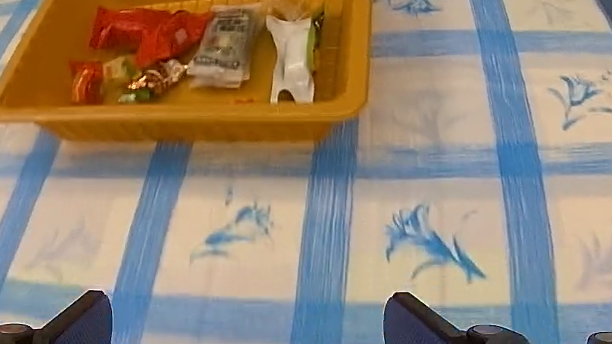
- 3D distance between the grey packet at (223, 45) and the white packet at (291, 62): 5.9cm
- viewer distance to the grey packet at (223, 45): 41.7cm
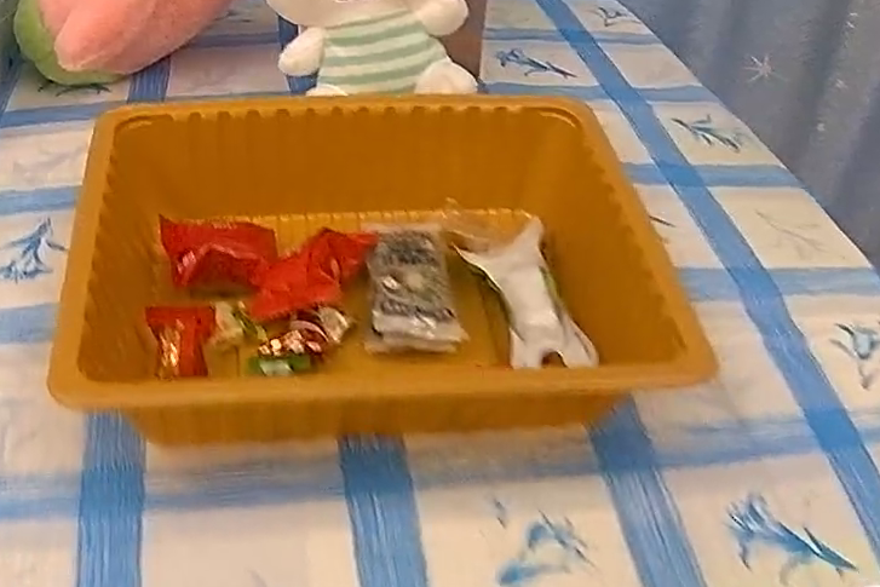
- 3D distance between the grey packet at (409, 287) and the white packet at (534, 297): 6.1cm
- viewer distance to the white packet at (534, 297): 43.7cm
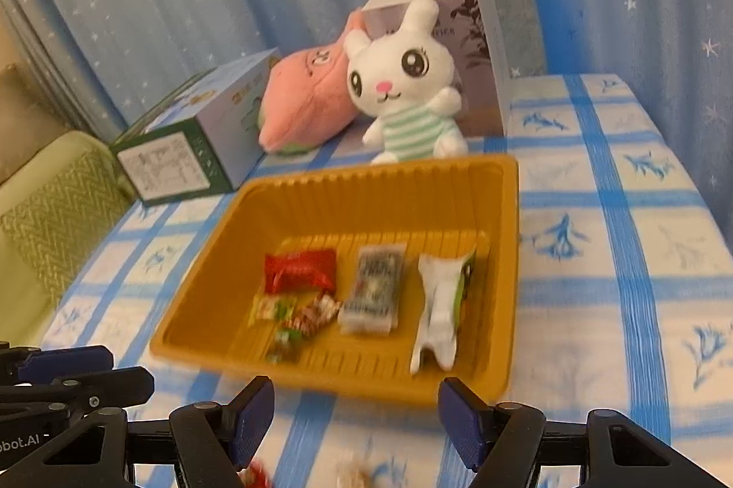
- 3D distance between the green box at (189, 147) and the white packet at (438, 313): 42.3cm
- viewer distance to the green box at (189, 147): 54.3cm
